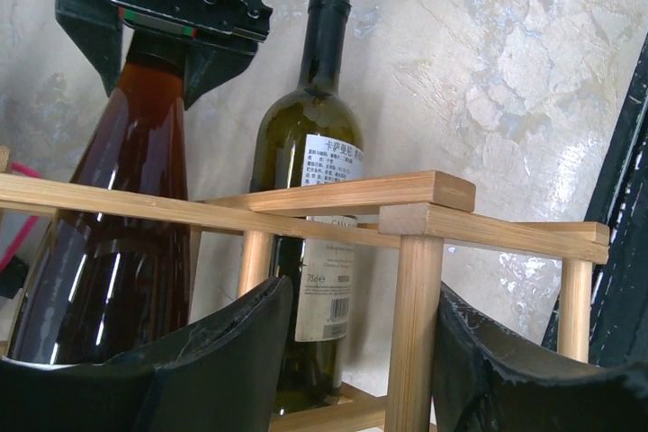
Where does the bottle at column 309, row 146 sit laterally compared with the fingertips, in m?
left by 0.032 metres
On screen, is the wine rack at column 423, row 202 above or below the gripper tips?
above
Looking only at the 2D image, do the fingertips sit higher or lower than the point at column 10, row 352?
higher
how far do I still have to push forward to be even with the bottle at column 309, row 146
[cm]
11.1 centimetres
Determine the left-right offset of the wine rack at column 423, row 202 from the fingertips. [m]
right by 0.021 metres
